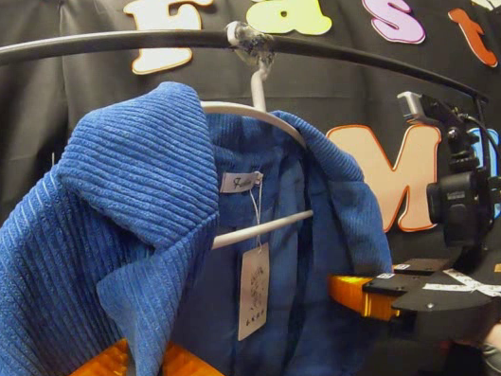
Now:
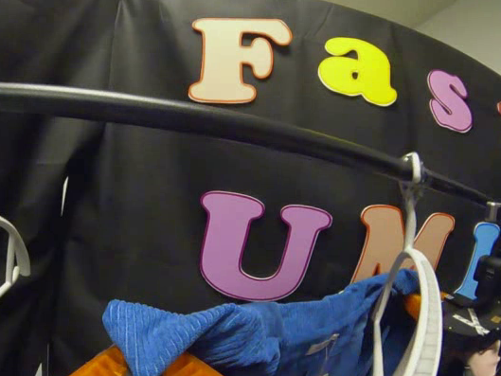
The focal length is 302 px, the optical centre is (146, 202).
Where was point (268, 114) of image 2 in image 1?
[207, 69]
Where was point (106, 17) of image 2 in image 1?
[50, 24]
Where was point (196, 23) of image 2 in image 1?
[126, 7]
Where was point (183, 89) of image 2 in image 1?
[127, 67]
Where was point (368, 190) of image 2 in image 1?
[326, 114]
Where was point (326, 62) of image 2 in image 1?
[252, 9]
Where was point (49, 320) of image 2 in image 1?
hidden
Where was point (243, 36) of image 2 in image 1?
[170, 7]
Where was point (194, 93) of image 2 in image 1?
[136, 67]
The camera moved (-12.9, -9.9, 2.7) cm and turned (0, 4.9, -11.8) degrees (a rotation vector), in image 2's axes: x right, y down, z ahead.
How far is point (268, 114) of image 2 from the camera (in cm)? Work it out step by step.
Same point in image 1: (207, 69)
Lens distortion: too large to triangulate
Estimated depth ≈ 67.4 cm
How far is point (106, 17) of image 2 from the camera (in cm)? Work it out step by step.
Same point in image 1: (50, 24)
Lens distortion: too large to triangulate
Estimated depth ≈ 78.9 cm
